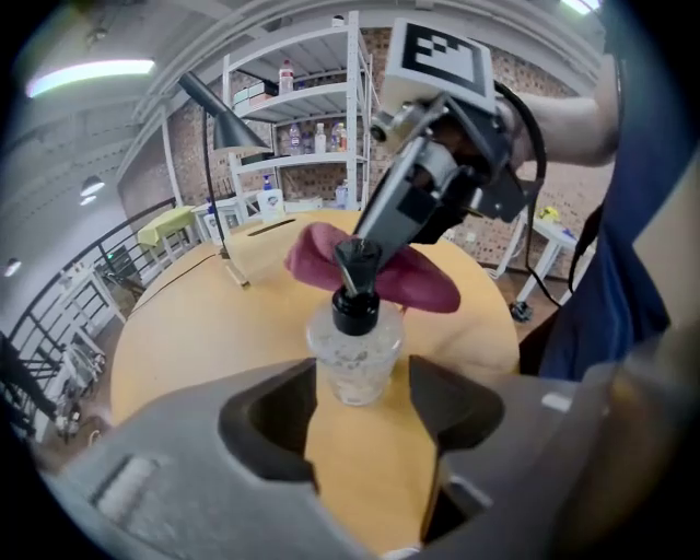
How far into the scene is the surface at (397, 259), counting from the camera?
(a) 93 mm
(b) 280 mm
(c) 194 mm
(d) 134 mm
d
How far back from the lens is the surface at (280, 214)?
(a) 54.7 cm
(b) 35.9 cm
a
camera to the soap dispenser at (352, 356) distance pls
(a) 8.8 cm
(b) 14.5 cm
a
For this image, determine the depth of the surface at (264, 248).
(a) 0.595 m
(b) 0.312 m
b
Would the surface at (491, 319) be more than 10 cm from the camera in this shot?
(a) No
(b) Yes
b
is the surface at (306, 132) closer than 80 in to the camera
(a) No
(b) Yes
b
